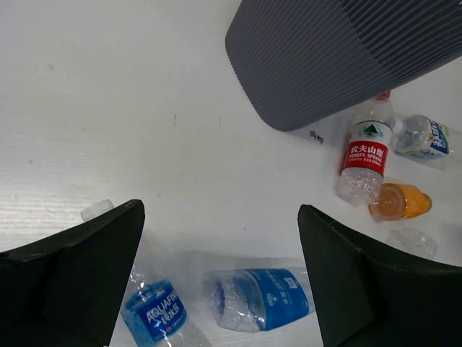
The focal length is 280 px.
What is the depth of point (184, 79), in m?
0.393
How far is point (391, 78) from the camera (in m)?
0.271
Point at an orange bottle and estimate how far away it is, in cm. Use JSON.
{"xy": [401, 202], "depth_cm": 44.3}
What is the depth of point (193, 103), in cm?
39.1
